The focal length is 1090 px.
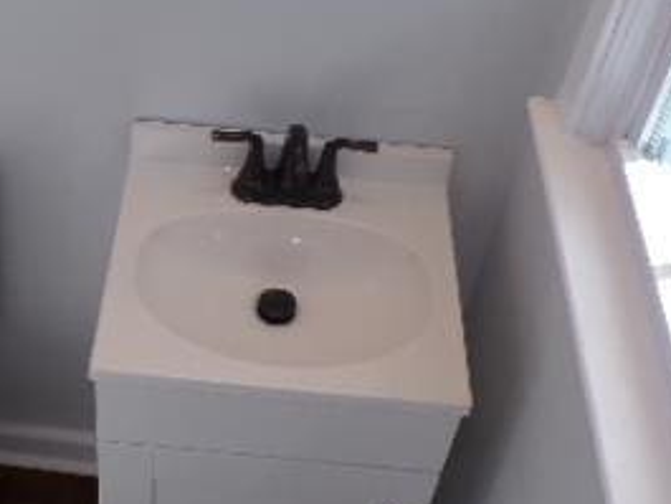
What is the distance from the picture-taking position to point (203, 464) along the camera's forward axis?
4.63 ft

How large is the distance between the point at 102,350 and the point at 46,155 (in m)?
0.44

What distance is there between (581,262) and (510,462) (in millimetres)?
324

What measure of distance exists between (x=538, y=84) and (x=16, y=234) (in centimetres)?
83

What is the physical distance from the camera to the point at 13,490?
2048 mm

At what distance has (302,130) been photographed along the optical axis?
150 cm

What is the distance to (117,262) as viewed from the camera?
1410 millimetres

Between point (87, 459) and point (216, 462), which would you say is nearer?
point (216, 462)

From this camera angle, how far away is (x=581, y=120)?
1419 millimetres

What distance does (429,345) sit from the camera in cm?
139

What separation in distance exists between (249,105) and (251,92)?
22 millimetres

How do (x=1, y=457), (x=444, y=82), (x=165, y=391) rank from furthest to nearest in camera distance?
(x=1, y=457) → (x=444, y=82) → (x=165, y=391)

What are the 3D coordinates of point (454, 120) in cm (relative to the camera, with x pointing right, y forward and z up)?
(17, 157, 19)

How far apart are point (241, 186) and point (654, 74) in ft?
1.82

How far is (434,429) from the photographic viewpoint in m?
1.36

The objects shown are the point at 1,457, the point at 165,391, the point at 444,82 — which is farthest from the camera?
the point at 1,457

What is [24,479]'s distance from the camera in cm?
207

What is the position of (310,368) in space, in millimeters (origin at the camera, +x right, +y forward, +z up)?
(-33, 1345, -144)

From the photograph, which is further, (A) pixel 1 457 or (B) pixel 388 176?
(A) pixel 1 457

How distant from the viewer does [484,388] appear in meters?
1.64

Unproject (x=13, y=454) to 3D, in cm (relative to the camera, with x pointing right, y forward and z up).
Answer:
(-63, 207, -40)

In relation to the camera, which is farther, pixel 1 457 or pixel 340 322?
pixel 1 457

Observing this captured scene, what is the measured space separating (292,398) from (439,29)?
53 centimetres
